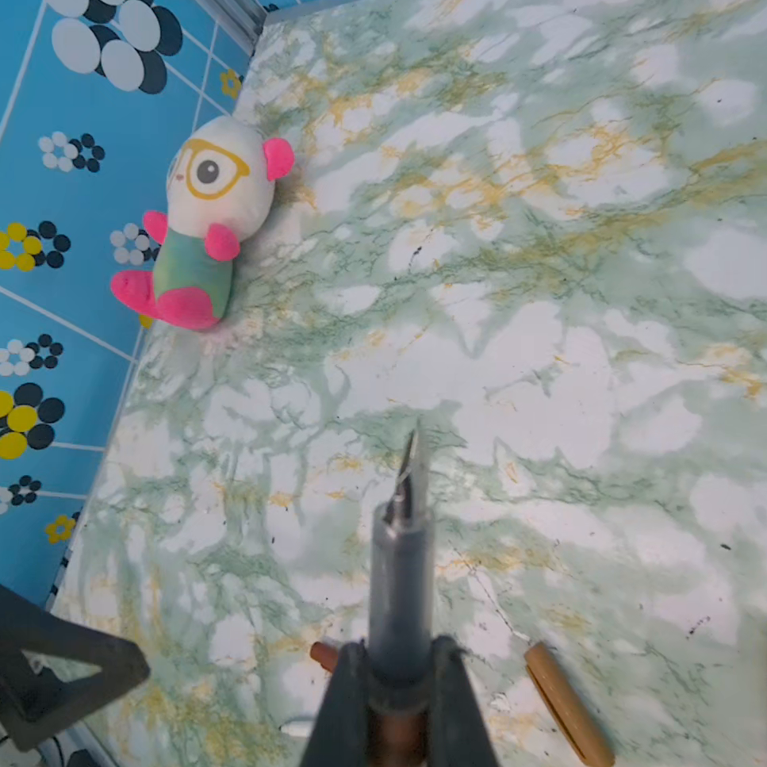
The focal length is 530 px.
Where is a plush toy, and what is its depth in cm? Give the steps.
Pixel: (230, 163)
Edge pixels: (158, 318), (247, 126)
Size in pixels = sqrt((247 - 158)^2 + (318 - 126)^2) = 212 px
Physical size: about 18.5 cm
Depth = focal length * physical size / size in pixels = 530 * 18.5 / 212 = 46.2 cm
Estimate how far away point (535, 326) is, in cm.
34.2
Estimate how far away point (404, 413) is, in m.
0.379
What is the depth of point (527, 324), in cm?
34.5
